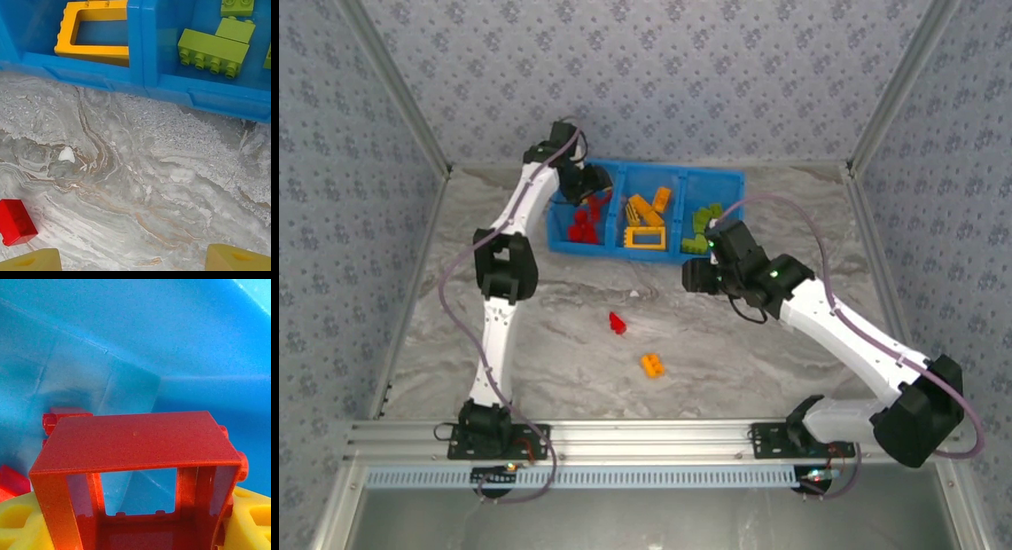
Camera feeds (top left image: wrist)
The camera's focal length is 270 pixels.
> What's the lateral misalignment of the red brick at pixel [15, 222] relative to the jaws?
a) left by 121 mm
b) right by 121 mm
a
